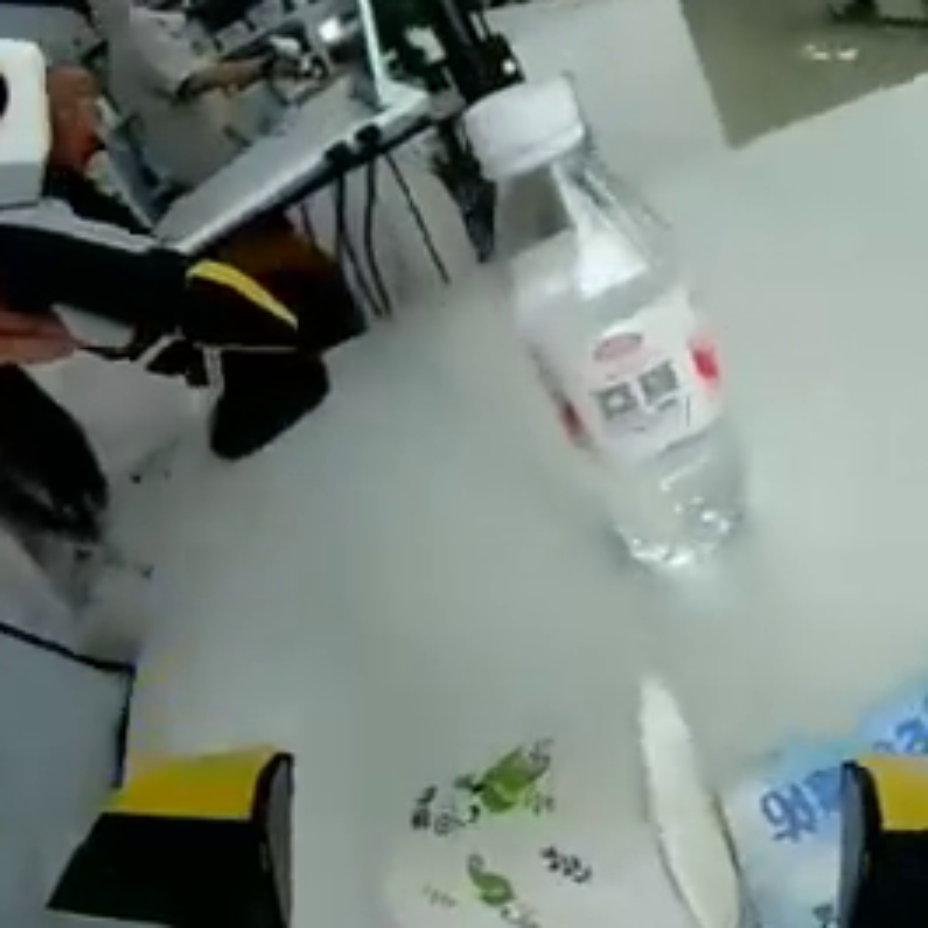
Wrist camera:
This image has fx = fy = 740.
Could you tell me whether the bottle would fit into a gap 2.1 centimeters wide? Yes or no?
No.
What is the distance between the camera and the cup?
14.5 centimeters.
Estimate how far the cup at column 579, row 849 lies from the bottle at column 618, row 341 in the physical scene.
13.3 centimeters.
